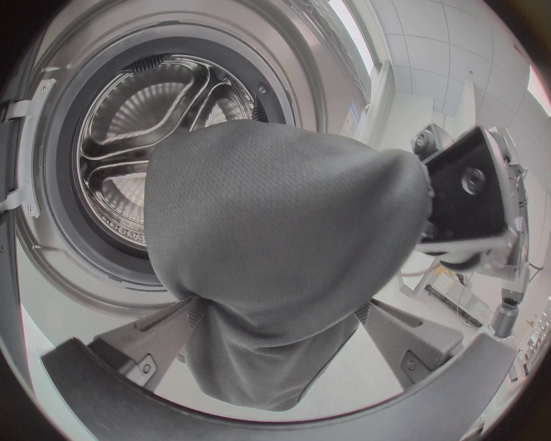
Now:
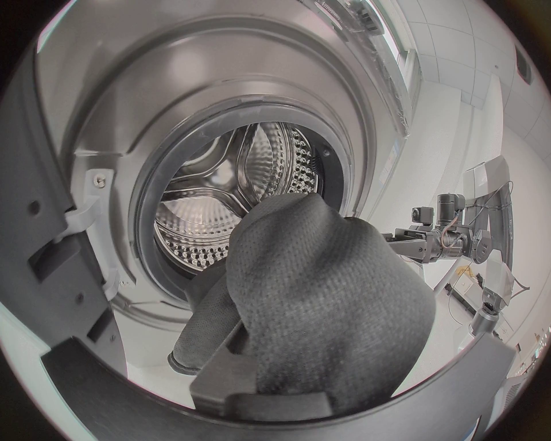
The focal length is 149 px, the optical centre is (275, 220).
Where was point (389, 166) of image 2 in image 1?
[349, 132]
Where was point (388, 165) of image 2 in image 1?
[348, 131]
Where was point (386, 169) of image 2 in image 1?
[346, 134]
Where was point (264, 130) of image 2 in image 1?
[222, 111]
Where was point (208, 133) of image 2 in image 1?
[126, 43]
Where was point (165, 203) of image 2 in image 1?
[114, 180]
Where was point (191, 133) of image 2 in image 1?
moved
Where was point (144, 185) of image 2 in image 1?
moved
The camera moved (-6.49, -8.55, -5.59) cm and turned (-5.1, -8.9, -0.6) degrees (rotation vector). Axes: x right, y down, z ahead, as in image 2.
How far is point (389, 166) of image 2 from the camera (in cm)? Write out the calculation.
Match in image 1: (349, 132)
Lens distortion: too large to triangulate
Depth: about 28.3 cm
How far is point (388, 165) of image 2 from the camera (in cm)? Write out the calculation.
Match in image 1: (348, 131)
Lens distortion: too large to triangulate
Depth: about 28.0 cm
